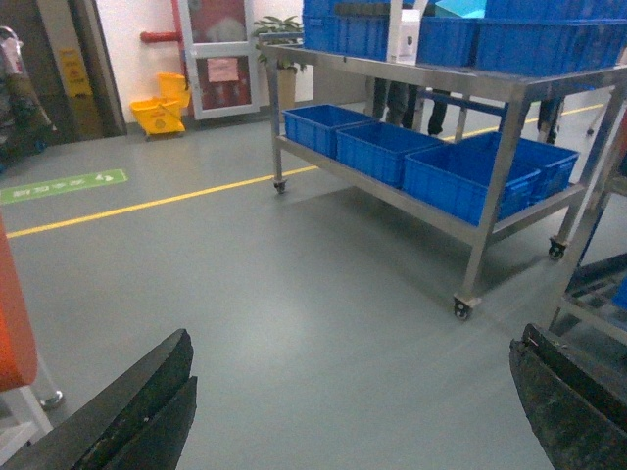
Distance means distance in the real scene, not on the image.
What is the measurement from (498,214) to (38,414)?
4.858 feet

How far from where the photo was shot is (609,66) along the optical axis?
1488mm

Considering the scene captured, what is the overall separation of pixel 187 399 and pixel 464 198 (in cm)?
147.9

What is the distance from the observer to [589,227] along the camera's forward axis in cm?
115.9

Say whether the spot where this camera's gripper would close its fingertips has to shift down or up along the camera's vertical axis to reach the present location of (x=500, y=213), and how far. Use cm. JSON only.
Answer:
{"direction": "up", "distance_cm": 13.6}

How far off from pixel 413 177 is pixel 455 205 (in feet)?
0.726

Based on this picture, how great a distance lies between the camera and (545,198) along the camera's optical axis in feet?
5.479

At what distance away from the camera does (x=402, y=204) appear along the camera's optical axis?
166.9 cm

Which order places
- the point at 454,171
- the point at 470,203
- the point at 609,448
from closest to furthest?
the point at 609,448
the point at 470,203
the point at 454,171

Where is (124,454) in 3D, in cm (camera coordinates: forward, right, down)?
(7.2, -3.6, 3.9)

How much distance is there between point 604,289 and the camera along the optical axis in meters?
1.423

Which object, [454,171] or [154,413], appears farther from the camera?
[454,171]

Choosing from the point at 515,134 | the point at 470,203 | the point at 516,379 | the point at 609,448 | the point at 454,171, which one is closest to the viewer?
the point at 609,448

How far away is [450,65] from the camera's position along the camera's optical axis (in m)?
1.590

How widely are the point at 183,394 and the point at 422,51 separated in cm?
182.7

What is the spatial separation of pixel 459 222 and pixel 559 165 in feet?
1.735

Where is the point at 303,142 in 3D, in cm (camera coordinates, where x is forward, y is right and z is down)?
(222.9, -10.9, -57.7)

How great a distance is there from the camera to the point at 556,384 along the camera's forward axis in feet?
0.280

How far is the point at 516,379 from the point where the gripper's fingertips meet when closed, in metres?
0.048

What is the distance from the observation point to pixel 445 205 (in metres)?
1.547

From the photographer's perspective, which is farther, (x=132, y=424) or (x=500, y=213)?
(x=500, y=213)

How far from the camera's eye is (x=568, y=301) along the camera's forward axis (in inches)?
50.36

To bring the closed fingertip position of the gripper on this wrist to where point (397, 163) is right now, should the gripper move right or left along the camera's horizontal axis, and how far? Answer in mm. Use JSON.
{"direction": "right", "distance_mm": 309}

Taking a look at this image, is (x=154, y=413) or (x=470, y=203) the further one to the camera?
(x=470, y=203)

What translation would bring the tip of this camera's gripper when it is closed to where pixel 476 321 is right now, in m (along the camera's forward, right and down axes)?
(1.482, 0.606, 0.285)

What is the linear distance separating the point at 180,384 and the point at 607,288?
1710 mm

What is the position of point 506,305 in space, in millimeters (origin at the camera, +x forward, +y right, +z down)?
(1668, 773, 254)
